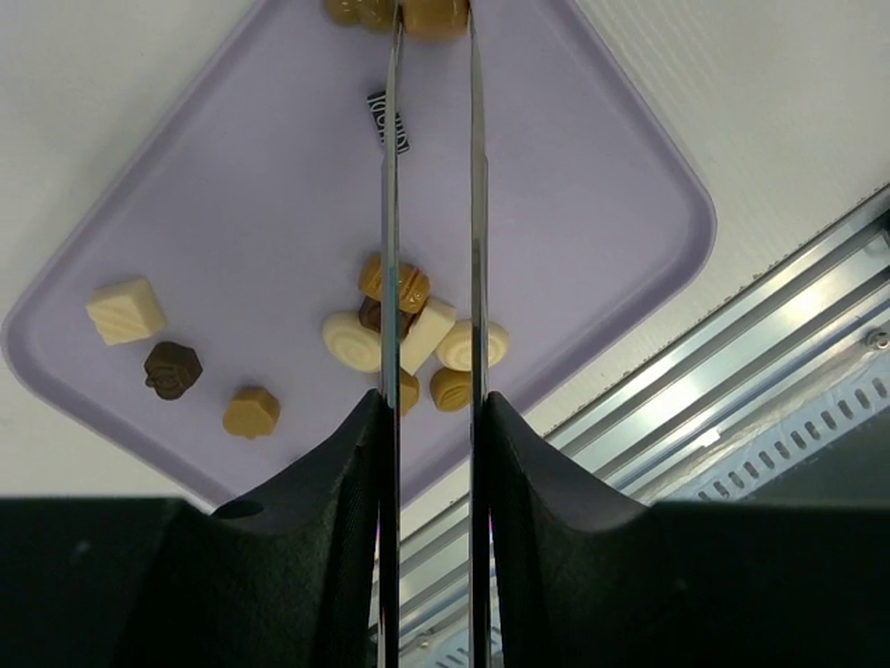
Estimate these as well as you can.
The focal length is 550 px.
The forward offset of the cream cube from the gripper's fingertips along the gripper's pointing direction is 91 millimeters.
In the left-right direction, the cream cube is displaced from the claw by 145 millimeters to the left.
